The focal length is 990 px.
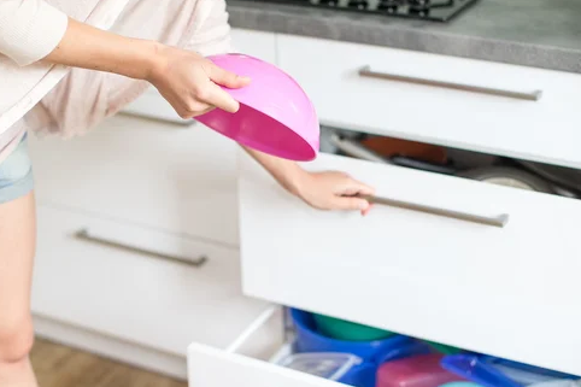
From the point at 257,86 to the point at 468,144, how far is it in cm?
40

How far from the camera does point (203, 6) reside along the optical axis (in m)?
1.37

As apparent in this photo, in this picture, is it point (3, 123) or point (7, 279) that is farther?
point (7, 279)

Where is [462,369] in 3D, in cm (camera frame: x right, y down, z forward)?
(27, 28, 155)

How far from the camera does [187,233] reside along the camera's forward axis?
5.95 ft

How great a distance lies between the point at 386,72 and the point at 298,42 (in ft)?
0.50

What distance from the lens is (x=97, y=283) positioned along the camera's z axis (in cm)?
196

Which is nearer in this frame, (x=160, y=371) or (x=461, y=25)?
(x=461, y=25)

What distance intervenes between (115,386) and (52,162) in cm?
47

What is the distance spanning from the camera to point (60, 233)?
1.97m

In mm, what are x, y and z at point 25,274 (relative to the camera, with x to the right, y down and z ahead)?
(-385, 117, 1444)

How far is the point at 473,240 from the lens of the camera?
1.43 meters

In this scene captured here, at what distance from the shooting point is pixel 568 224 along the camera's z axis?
4.42 feet

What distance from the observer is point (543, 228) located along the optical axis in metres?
1.37

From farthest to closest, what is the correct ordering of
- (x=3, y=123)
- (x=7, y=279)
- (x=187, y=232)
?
1. (x=187, y=232)
2. (x=7, y=279)
3. (x=3, y=123)

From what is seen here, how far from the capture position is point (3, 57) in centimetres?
116

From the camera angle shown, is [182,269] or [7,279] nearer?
[7,279]

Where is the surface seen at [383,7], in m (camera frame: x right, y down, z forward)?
(0.14, -0.28, 1.52)

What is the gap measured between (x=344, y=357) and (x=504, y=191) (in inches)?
17.6

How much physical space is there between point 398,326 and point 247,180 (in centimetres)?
33

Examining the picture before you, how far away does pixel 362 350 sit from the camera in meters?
1.66

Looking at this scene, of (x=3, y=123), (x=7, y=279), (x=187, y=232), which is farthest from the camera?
(x=187, y=232)

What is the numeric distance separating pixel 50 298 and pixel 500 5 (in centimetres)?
109
